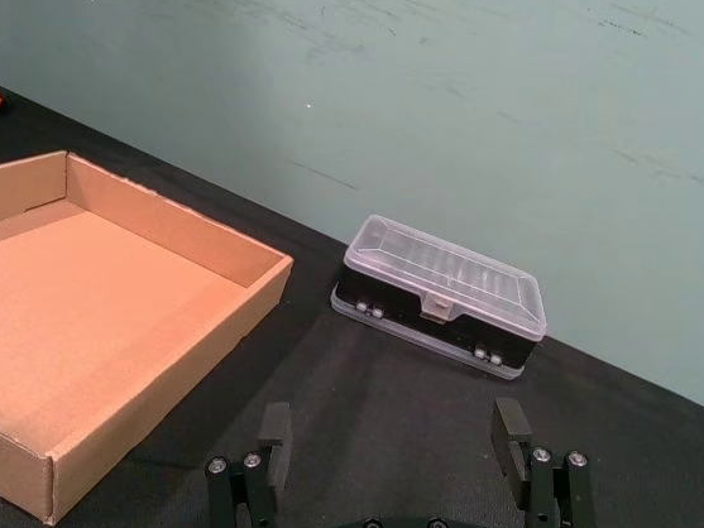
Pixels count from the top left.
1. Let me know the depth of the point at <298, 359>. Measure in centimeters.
32.6 centimetres
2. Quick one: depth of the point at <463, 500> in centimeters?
27.2 centimetres
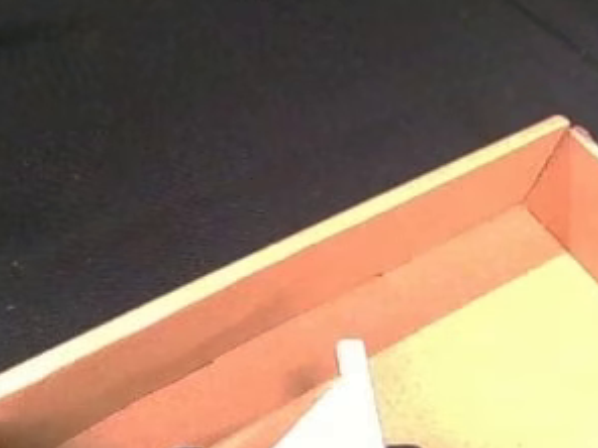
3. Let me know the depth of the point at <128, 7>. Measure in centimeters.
31.9 centimetres
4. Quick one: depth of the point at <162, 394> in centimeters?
22.3 centimetres
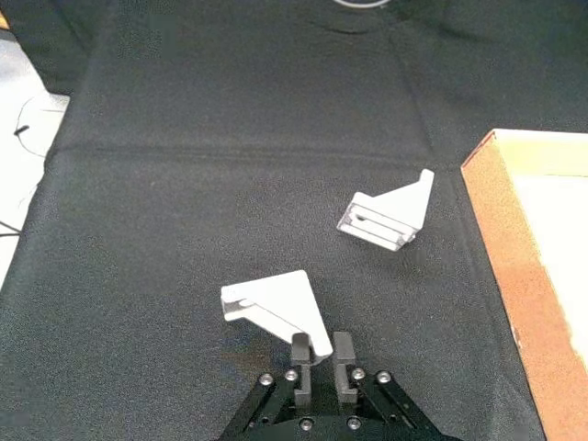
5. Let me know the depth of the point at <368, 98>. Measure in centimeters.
27.8 centimetres
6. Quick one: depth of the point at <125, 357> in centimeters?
17.2 centimetres
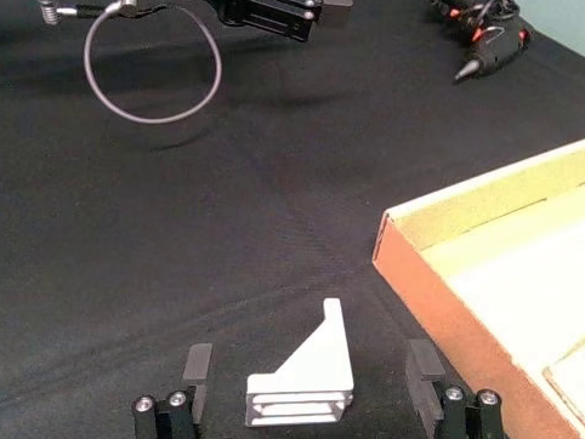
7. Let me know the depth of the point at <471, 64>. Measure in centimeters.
40.2 centimetres
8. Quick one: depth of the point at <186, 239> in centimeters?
26.6 centimetres
